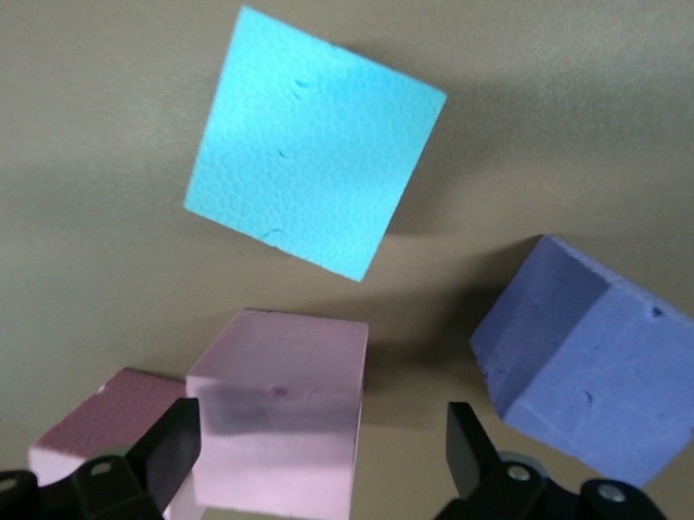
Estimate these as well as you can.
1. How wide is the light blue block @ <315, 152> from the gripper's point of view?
59 millimeters
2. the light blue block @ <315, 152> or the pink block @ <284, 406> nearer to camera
the light blue block
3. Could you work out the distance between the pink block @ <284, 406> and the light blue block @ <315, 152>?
88 millimeters
